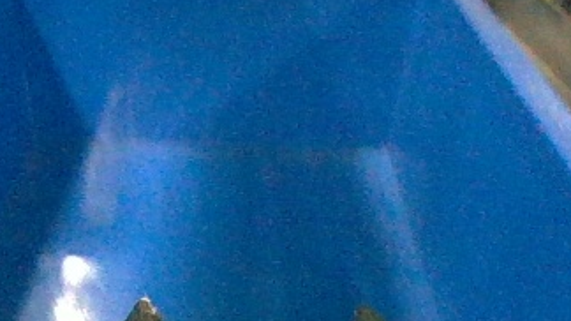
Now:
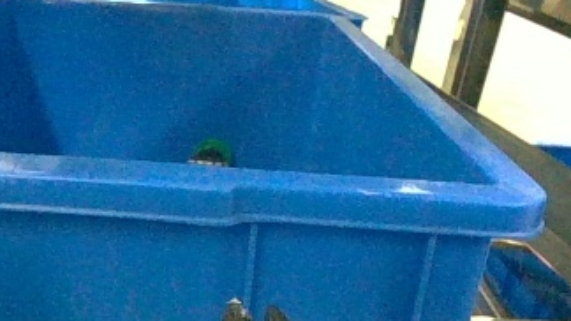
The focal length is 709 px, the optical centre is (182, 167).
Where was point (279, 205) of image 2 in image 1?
out of view
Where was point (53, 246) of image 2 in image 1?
out of view
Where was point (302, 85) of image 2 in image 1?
[388, 48]
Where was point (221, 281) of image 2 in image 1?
out of view
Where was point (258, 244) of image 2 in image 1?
out of view
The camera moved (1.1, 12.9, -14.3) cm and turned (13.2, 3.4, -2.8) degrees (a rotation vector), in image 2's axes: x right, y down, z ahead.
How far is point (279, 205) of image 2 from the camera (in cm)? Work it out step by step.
Match in image 1: out of view, so can't triangulate
Depth by eye ≈ 25.5 cm
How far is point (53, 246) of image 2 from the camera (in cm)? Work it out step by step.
Match in image 1: out of view, so can't triangulate
Depth by eye ≈ 27.4 cm
